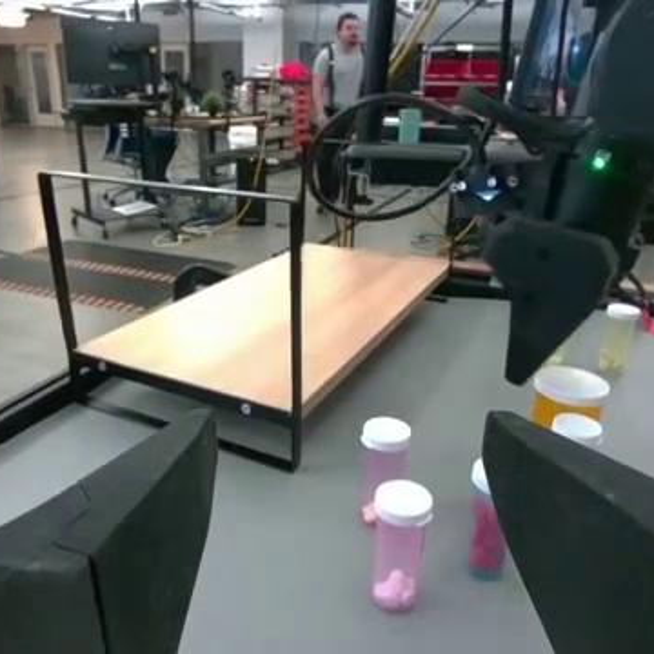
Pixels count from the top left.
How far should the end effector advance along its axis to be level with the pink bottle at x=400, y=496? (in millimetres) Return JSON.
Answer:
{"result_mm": 138}
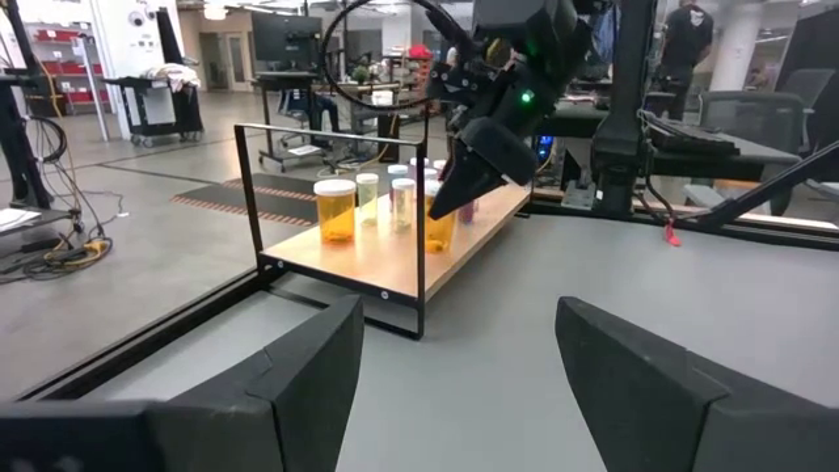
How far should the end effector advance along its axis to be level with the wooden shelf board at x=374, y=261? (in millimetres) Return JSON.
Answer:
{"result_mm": 312}
